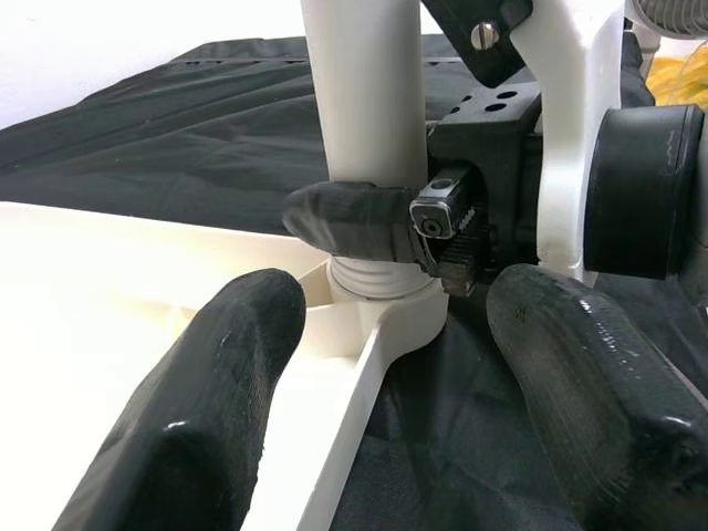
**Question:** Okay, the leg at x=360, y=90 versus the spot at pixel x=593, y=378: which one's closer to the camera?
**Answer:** the spot at pixel x=593, y=378

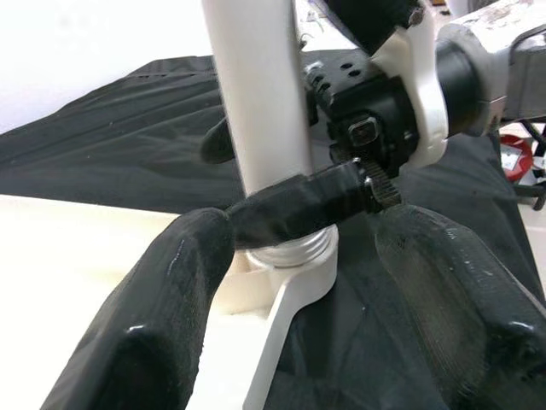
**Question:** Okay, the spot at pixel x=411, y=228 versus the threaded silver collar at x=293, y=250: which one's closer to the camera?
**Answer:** the spot at pixel x=411, y=228

